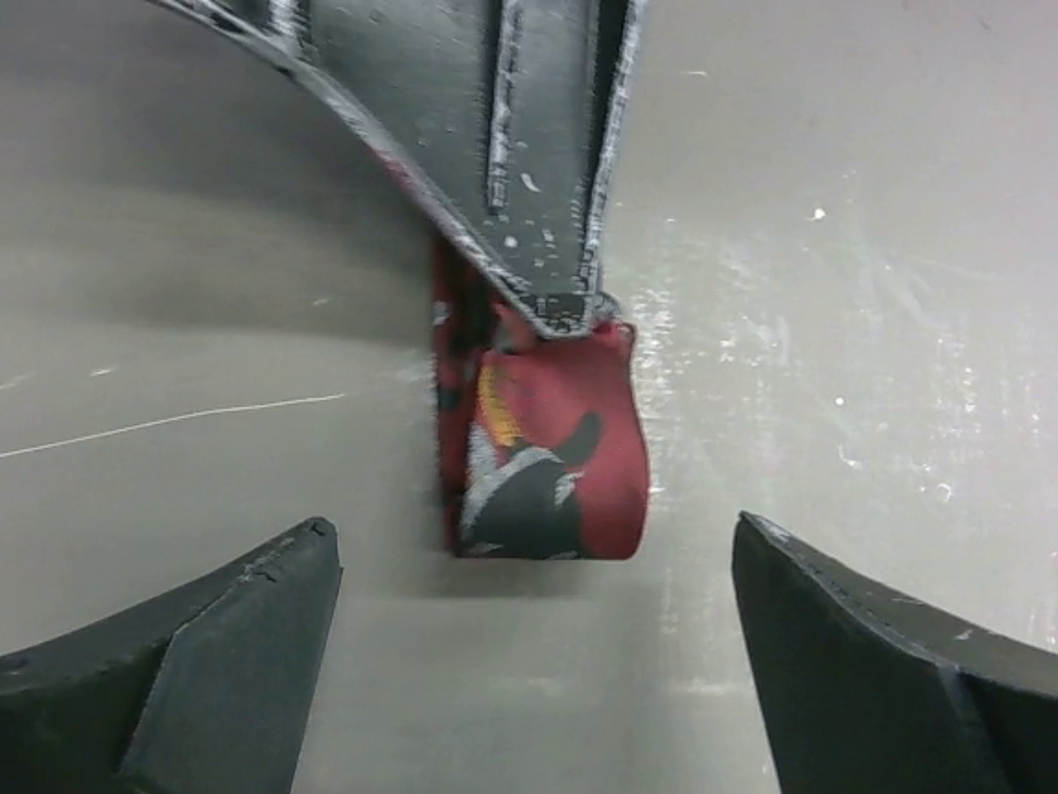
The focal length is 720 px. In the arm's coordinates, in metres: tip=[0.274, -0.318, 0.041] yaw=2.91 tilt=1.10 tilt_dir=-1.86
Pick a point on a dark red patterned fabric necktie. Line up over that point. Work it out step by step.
Dark red patterned fabric necktie: at (544, 459)
Where the gripper would land: (529, 538)
Offset right in the image ≈ 0.003 m
Offset up in the image ≈ 0.016 m
Image right, in the arm's axes = (cos(yaw), sin(yaw)) = (cos(2.91), sin(2.91)) = (-0.973, 0.230)
Image up, in the arm's axes = (-sin(yaw), cos(yaw)) = (-0.230, -0.973)
Move = offset right × image right + offset up × image up = 0.003 × (-0.973, 0.230) + 0.016 × (-0.230, -0.973) = (-0.007, -0.015) m
Target = tip + move = (0.274, -0.318) + (-0.007, -0.015) = (0.267, -0.333) m
Length of the move = √((-0.007)² + (-0.015)²) = 0.017 m
Already lined up (within 0.02 m)? 0.017 < 0.02, so yes
